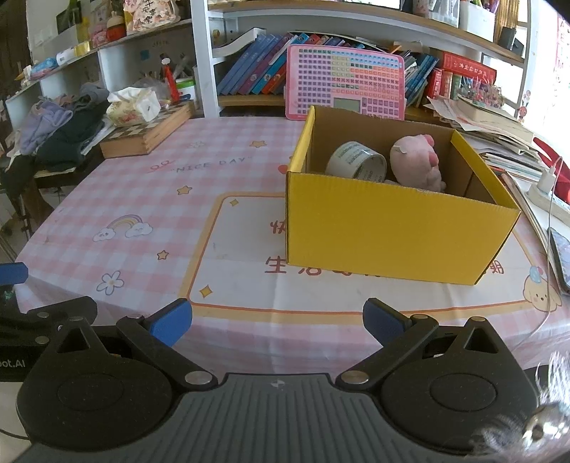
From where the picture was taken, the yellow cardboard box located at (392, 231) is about 23.2 cm away.
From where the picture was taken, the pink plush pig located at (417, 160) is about 30.9 cm away.
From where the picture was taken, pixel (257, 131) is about 58.6 cm away.
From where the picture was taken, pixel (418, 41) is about 58.8 cm away.
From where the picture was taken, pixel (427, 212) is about 20.8 cm away.
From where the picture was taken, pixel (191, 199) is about 39.6 cm away.
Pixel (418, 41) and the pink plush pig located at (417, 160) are 65.8 cm apart.
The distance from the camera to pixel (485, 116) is 44.7 cm.
